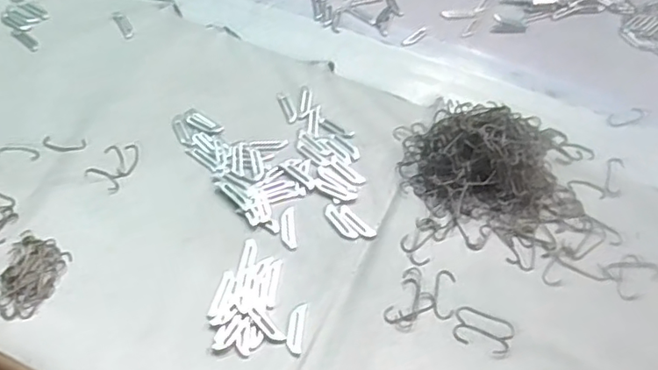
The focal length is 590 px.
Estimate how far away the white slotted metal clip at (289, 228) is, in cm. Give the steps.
Opposite edges: (287, 207), (291, 249)
Actual size ≈ 3.6 cm
Size in the image = √((291 − 287)² + (249 − 207)²) = 42 px
Depth = focal length × actual size / size in the image = 590 × 3.6 / 42 = 50.6 cm
